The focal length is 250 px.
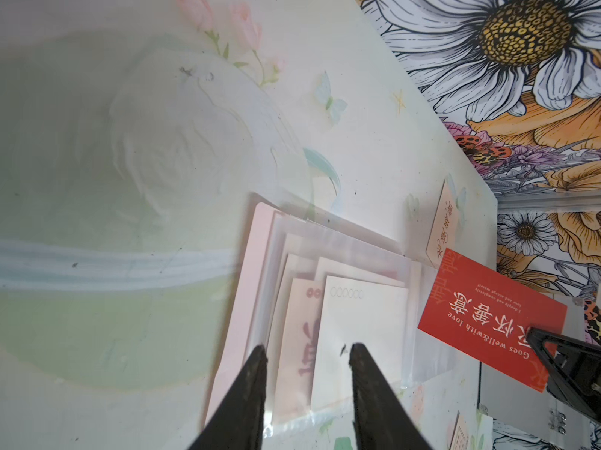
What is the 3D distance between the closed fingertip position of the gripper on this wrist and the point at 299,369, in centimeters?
10.6

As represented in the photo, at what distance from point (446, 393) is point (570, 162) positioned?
0.497 meters

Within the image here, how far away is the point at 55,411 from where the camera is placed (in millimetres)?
119

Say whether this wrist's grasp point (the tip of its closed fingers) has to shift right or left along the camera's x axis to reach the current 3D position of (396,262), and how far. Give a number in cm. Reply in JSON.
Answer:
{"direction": "right", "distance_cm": 10.3}

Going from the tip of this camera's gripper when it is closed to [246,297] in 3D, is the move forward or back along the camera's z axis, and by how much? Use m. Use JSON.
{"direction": "forward", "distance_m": 0.083}

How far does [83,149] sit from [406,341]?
32.5cm

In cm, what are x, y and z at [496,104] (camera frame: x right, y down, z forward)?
(31.3, -18.0, 38.1)

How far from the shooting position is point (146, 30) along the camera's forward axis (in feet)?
0.465

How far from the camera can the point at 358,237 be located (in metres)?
0.266

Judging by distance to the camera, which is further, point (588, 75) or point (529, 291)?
point (588, 75)

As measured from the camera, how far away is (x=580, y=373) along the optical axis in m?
0.251

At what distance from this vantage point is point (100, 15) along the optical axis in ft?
0.423

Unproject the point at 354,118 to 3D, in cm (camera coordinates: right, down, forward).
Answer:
(5.7, -10.6, 26.4)

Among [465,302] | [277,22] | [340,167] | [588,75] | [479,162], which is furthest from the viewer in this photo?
[479,162]

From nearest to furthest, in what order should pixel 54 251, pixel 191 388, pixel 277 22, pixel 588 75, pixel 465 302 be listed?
pixel 54 251
pixel 191 388
pixel 277 22
pixel 465 302
pixel 588 75

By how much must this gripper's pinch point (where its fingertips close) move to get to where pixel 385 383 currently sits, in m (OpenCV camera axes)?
(0.020, -0.004, -0.022)

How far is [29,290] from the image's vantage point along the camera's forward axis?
0.114 metres

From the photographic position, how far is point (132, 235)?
138 millimetres

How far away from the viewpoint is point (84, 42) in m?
0.125

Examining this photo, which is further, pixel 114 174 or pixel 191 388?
pixel 191 388

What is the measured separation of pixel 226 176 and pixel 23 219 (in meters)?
0.094

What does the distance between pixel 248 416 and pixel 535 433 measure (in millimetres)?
662

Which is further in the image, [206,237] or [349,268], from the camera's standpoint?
[349,268]

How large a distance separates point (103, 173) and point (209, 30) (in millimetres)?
108

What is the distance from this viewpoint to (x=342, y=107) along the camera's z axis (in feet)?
0.827

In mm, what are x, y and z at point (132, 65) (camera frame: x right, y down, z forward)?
(-90, -81, 138)

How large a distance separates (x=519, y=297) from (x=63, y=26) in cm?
41.6
